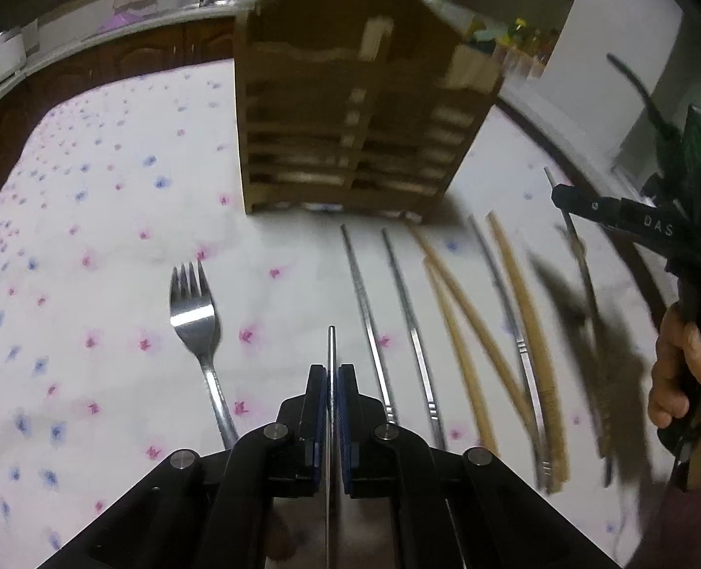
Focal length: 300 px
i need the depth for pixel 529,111 0.449 m
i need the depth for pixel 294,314 0.165 m
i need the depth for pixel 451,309 0.192 m
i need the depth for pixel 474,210 0.260 m
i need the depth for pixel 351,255 0.197 m
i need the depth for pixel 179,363 0.134 m
